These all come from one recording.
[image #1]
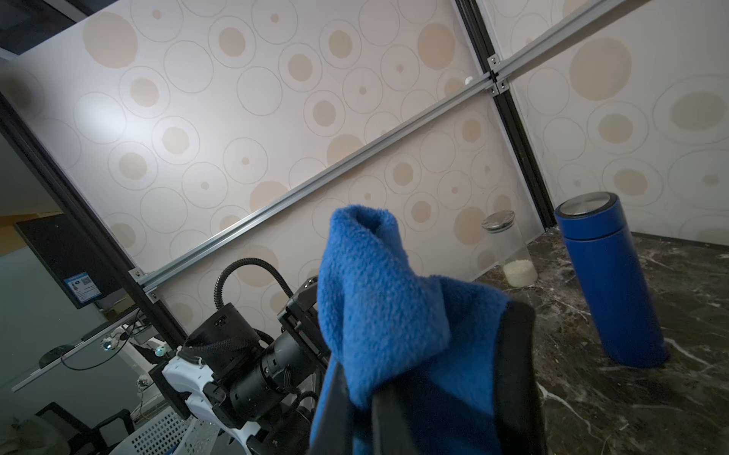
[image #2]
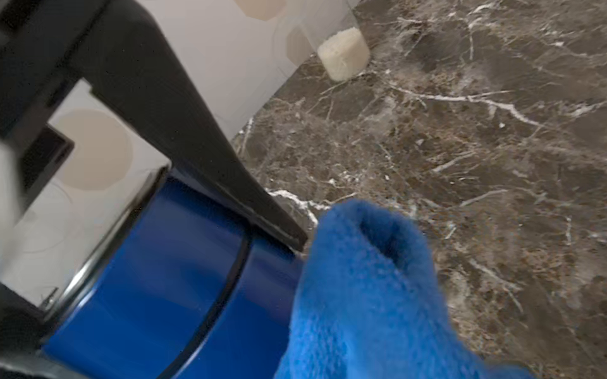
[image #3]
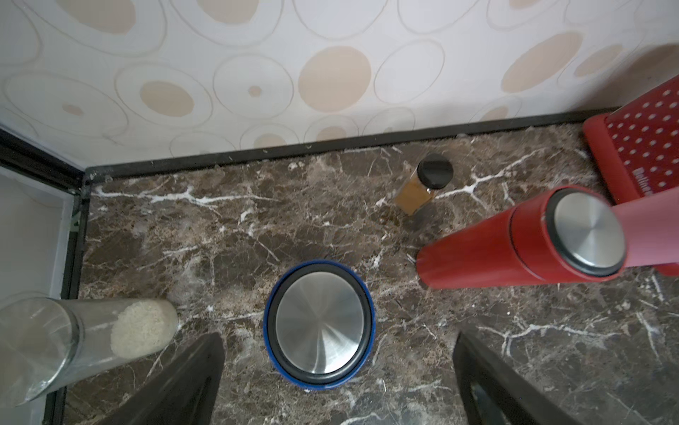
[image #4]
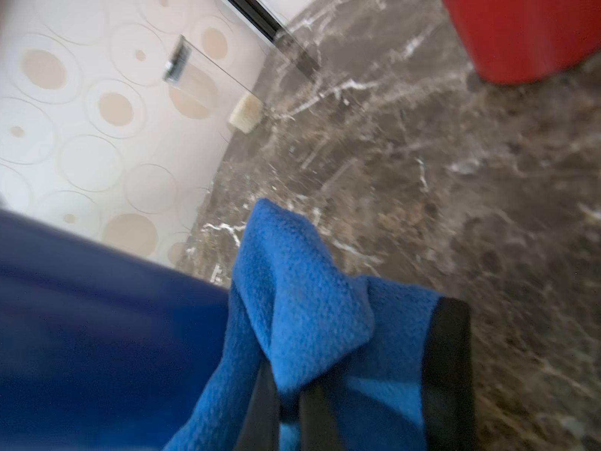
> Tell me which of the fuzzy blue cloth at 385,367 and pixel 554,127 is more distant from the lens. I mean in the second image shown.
pixel 554,127
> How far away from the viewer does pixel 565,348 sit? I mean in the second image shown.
25.3 centimeters
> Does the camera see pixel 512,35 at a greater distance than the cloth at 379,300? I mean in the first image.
yes
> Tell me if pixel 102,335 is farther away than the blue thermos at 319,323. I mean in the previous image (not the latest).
yes
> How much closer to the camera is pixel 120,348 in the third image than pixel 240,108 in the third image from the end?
49.0 centimeters
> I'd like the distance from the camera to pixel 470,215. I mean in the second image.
35.7 centimeters
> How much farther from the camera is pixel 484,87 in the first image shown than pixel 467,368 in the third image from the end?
60.4 centimeters
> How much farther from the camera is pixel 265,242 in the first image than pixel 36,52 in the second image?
55.4 centimeters
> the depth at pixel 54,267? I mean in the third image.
35.2 centimeters
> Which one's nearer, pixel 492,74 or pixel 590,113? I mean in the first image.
pixel 590,113
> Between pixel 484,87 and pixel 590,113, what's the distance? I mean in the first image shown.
24.1 centimeters
